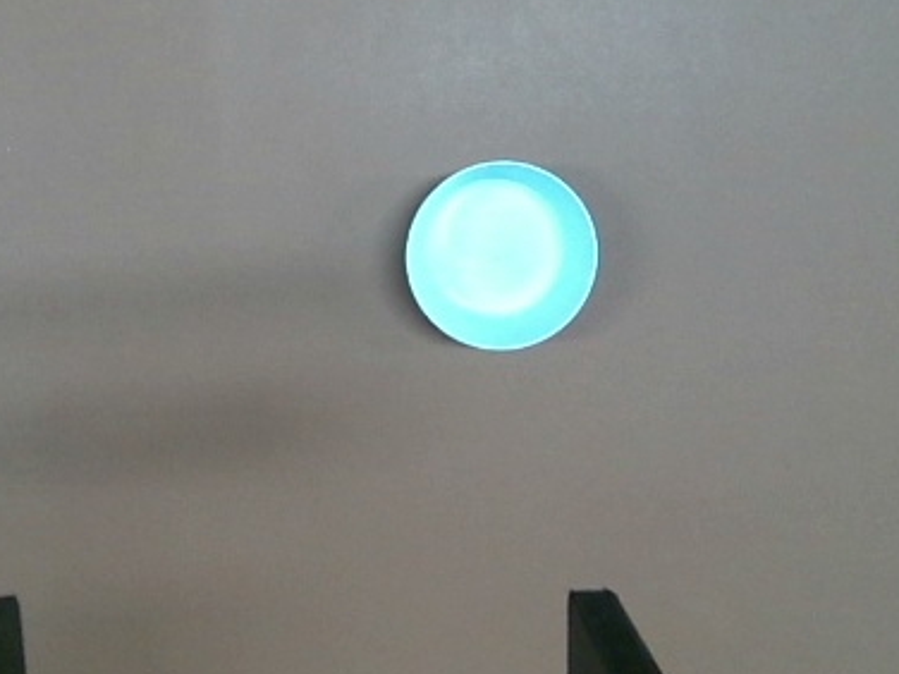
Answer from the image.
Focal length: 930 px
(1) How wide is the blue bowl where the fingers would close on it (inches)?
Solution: About 4.7in.
